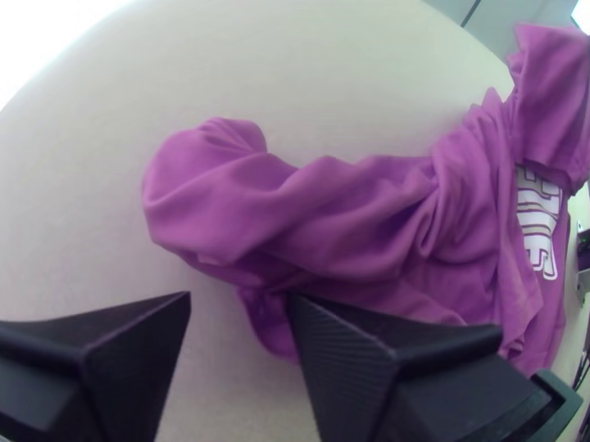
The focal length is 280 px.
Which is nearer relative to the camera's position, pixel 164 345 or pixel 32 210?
pixel 164 345

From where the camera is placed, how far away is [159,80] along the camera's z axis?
0.17 m

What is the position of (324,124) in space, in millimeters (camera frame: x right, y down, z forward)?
(22, -66, 185)

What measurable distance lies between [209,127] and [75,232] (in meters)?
0.11

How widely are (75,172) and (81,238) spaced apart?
4.7 cm

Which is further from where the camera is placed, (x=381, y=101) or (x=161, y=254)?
(x=381, y=101)

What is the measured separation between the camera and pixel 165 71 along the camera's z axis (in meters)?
0.18

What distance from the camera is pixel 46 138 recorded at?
0.460ft

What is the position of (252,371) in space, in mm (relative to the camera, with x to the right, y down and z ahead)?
(-19, 78, 130)

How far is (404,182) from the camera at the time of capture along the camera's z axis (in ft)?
0.42

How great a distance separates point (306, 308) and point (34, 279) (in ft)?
0.53

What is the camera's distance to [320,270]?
0.318ft

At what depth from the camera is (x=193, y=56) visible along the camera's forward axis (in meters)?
0.18

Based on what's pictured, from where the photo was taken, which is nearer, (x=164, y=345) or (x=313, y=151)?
(x=164, y=345)

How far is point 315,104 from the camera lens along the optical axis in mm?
190

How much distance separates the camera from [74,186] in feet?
0.45

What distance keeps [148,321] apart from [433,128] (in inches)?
9.42

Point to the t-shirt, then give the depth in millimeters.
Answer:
(356, 221), 100 millimeters
